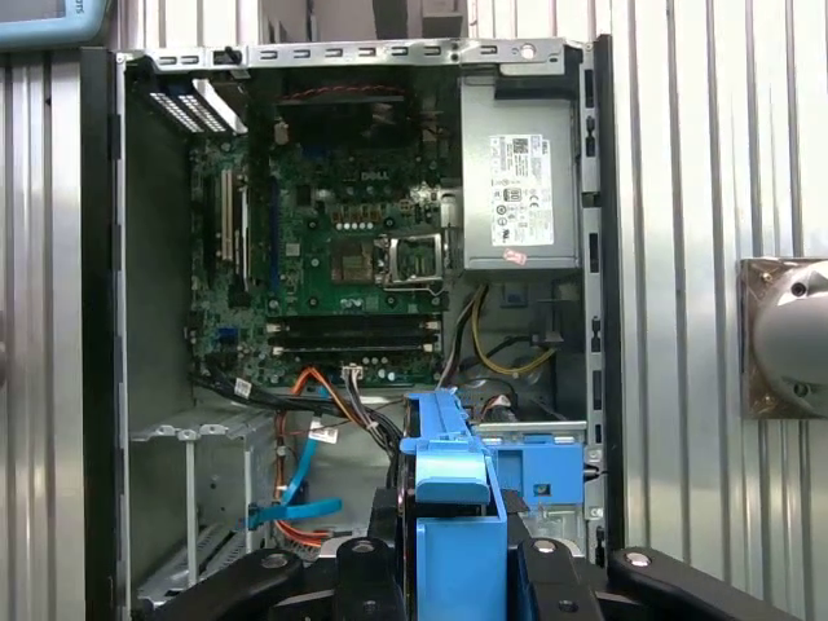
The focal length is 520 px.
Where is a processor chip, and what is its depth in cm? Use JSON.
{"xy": [352, 255], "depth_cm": 49.3}
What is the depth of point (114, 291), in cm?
34.3
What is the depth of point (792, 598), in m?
0.508
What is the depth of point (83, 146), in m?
0.340
